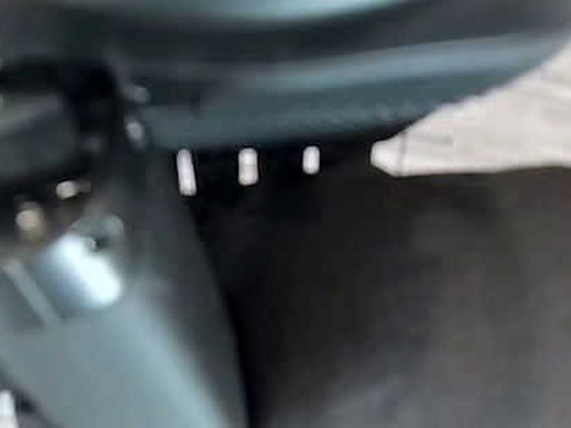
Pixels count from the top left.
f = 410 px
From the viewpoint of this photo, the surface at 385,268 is 88mm away.
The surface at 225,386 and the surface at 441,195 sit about 62mm from each other.
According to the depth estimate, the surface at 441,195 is 94mm from the camera.
